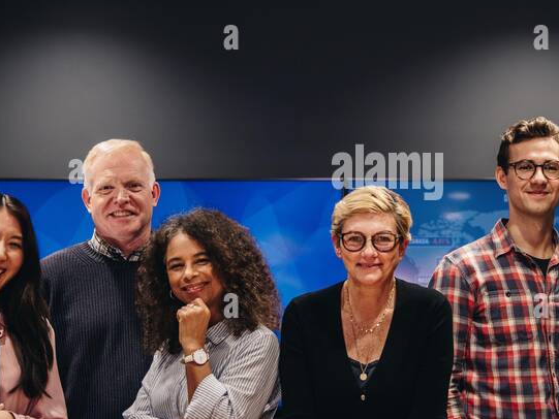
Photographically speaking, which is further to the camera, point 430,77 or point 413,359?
point 430,77

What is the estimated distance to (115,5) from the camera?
521 centimetres

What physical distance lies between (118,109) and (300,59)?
81cm

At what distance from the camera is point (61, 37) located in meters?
5.21

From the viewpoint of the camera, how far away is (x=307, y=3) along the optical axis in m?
5.11

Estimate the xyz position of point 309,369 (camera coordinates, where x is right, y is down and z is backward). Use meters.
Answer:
(0.07, 0.37, -2.74)

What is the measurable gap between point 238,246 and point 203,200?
77.1 inches

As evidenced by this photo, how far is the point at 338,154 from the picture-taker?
500 cm

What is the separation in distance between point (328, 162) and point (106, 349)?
174cm

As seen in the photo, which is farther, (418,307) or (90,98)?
(90,98)

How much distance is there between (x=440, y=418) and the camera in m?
2.70

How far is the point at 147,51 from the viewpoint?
17.0 feet

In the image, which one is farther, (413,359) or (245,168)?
(245,168)

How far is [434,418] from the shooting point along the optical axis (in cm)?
270

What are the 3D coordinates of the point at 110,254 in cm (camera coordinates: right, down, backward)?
(-51, 14, -361)

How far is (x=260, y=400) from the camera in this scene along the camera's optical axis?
9.05 ft

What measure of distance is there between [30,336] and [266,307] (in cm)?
61

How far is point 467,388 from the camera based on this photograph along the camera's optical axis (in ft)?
10.1

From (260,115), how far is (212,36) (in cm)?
41

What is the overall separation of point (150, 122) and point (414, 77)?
1.15m

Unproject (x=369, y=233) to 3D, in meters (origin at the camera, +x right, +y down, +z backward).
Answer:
(0.21, 0.06, -2.76)
